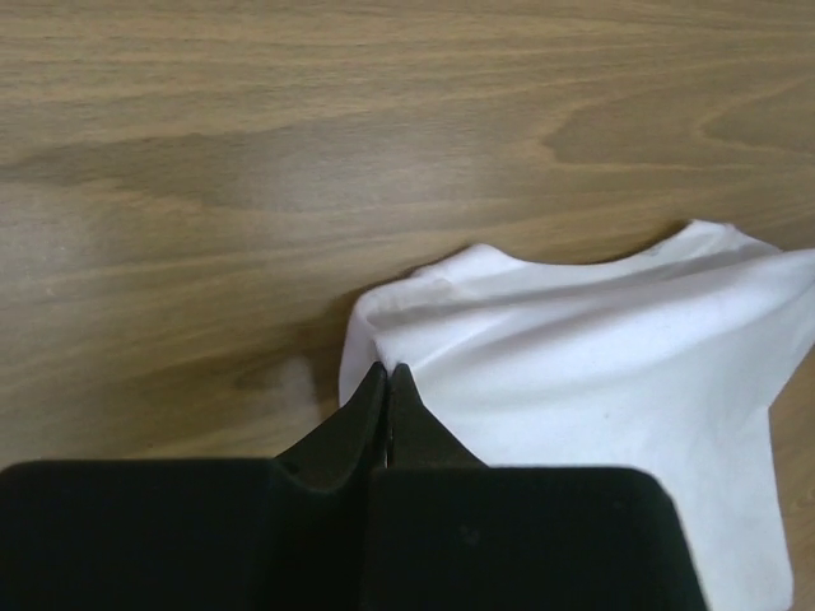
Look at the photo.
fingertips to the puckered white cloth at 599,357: 10 centimeters
